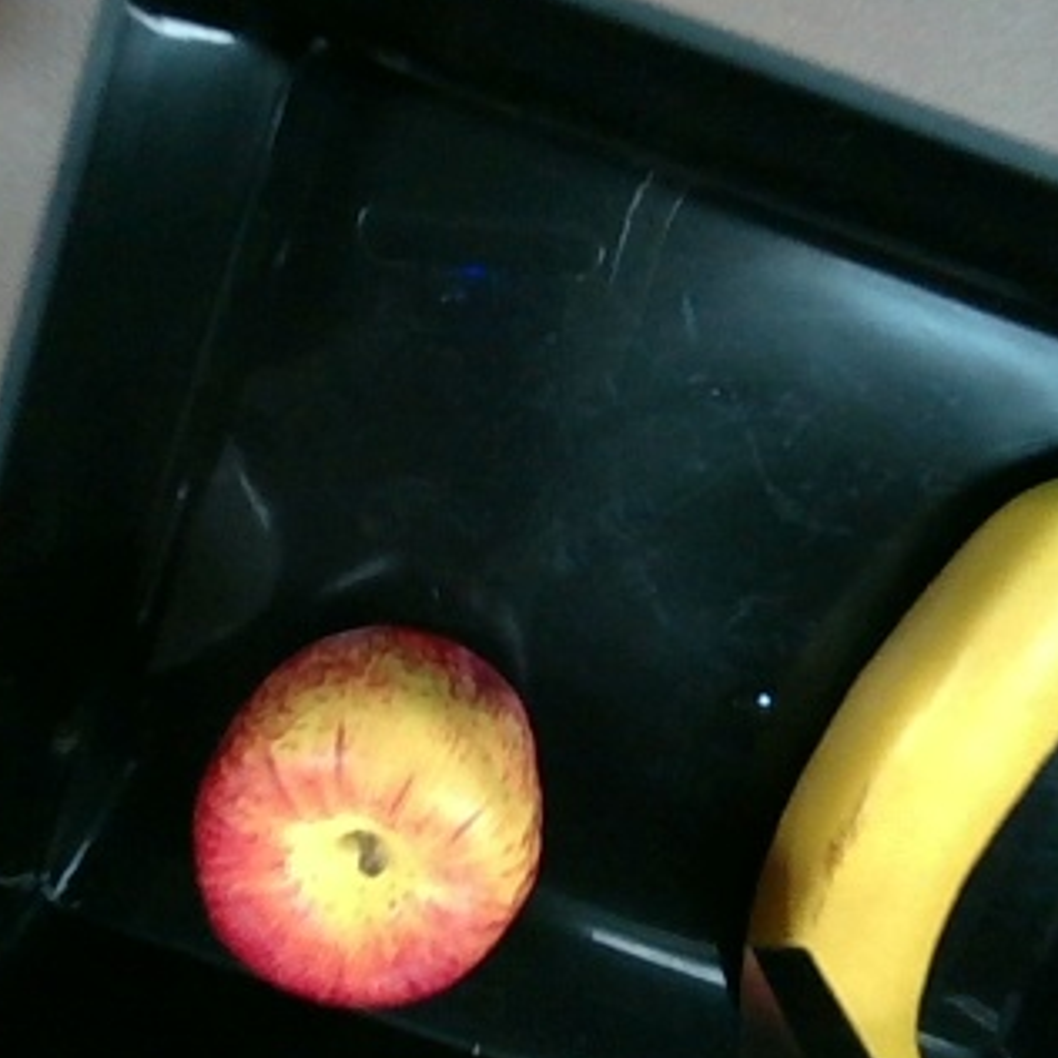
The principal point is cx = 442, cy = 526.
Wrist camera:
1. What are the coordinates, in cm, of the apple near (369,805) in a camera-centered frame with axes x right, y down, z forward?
(-1.4, 5.3, 24.8)
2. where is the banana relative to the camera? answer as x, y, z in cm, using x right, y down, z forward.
(11.7, 2.3, 26.4)
